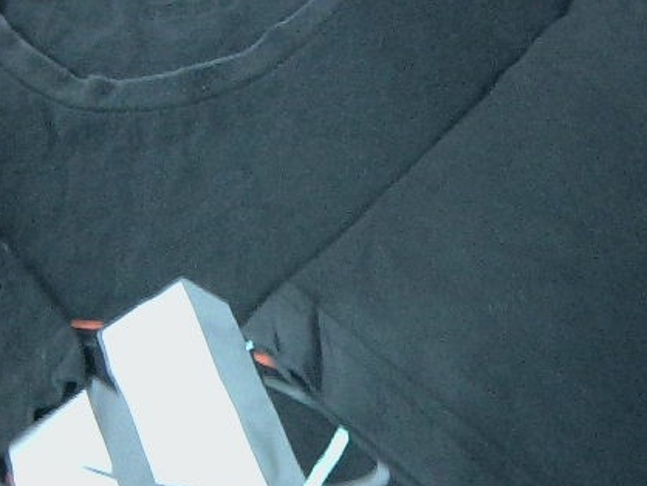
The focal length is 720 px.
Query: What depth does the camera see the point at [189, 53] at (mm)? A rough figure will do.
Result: about 334 millimeters
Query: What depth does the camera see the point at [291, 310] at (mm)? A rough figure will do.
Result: about 269 millimeters
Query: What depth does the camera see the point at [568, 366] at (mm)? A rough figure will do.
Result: about 241 millimeters
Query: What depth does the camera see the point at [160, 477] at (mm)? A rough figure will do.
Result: about 253 millimeters
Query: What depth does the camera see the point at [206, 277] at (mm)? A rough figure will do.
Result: about 288 millimeters
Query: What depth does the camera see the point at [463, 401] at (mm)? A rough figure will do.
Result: about 242 millimeters
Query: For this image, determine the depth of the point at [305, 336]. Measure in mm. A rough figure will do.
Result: about 264 millimeters
